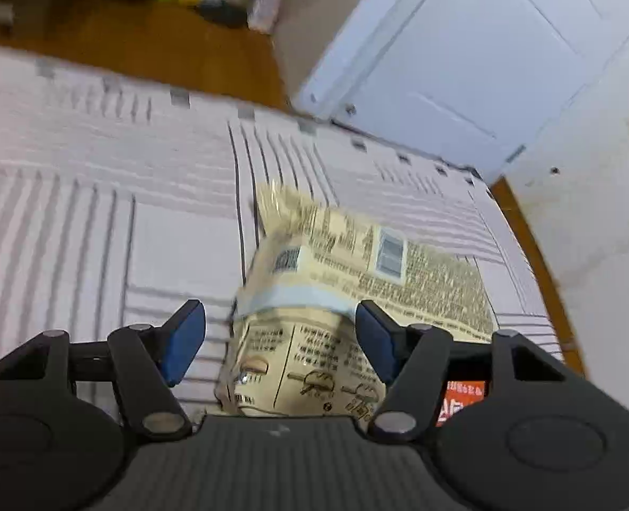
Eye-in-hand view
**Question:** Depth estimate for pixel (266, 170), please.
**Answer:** The distance between the lens and pixel (266, 170) is 24.6 cm.

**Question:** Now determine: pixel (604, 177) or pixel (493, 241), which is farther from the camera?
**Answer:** For pixel (604, 177) versus pixel (493, 241), the deeper object is pixel (604, 177).

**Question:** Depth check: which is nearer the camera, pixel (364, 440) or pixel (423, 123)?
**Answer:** Out of pixel (364, 440) and pixel (423, 123), closest to the camera is pixel (364, 440).

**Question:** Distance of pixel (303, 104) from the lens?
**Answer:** By my estimate, pixel (303, 104) is 114.4 cm from the camera.

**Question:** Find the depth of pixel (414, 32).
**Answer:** Pixel (414, 32) sits 97.0 cm from the camera.

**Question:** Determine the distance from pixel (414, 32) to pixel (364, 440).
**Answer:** Straight-line distance, pixel (414, 32) to pixel (364, 440): 115.5 cm.

